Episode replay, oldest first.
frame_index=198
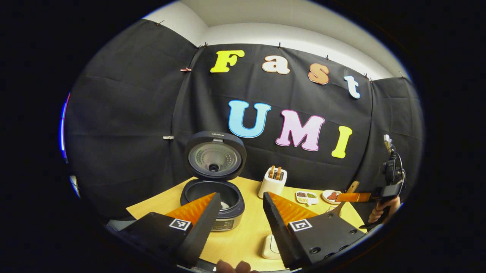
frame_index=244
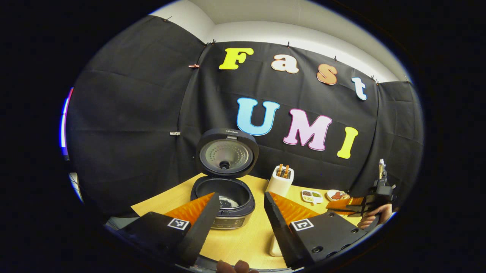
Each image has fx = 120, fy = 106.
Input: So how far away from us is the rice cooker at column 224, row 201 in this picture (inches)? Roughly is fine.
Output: 18
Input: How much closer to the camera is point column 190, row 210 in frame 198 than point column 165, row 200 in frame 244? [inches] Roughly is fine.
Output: 12
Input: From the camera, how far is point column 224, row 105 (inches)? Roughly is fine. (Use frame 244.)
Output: 39
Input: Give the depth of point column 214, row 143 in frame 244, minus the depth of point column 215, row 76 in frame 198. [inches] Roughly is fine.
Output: -22
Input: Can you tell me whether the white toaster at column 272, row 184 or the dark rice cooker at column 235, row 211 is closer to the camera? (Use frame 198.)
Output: dark rice cooker
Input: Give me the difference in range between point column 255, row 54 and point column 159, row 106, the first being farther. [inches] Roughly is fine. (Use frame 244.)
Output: 5
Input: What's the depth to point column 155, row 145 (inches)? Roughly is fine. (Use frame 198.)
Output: 32
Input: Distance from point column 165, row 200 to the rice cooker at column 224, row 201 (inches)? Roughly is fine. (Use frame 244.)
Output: 11
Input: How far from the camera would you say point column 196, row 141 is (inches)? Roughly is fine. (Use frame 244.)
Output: 42
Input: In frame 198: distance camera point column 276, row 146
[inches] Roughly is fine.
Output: 37
